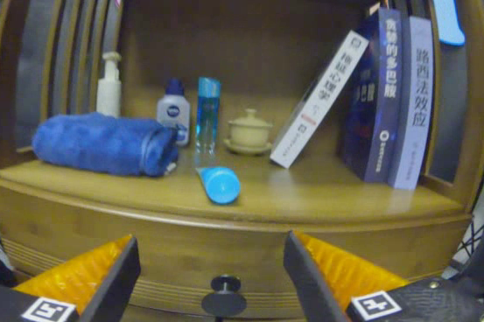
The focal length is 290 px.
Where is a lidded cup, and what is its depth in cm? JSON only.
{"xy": [249, 130], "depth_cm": 48.0}
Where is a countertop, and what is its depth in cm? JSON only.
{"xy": [328, 193], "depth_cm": 29.9}
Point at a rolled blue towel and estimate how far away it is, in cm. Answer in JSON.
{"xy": [105, 143], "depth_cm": 30.7}
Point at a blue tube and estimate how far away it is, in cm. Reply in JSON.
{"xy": [219, 184], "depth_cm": 24.8}
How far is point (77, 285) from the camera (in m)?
0.087
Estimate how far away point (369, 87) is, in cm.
36.5
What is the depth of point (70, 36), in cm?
38.9
